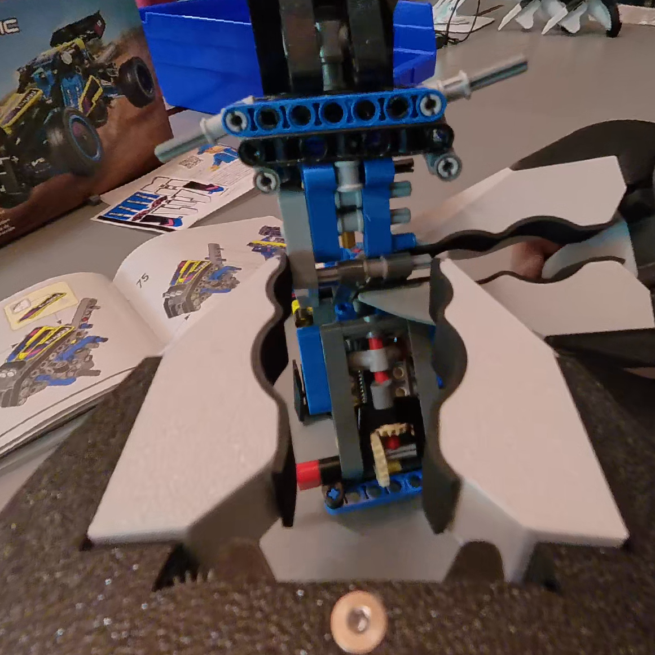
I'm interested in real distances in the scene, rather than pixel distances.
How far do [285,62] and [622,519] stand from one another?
12.5cm

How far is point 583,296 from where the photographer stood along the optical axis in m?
0.149

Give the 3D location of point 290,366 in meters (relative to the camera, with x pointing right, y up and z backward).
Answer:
(-0.018, -0.019, -0.244)

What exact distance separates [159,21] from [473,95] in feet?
1.274

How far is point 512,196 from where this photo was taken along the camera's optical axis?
0.501 ft

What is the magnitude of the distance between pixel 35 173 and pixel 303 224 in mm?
305

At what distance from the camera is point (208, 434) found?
0.080m

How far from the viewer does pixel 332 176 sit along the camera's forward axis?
4.94 inches

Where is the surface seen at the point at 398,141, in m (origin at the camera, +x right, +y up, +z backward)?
(0.021, 0.052, -0.123)

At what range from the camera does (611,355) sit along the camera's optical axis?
0.147m

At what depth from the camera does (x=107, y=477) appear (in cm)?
7.4

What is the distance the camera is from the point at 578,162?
0.509 ft

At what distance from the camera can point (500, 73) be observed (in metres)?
0.129

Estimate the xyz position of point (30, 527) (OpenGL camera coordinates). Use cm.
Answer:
(-4.0, -2.7, -6.8)

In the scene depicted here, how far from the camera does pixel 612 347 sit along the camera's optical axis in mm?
147
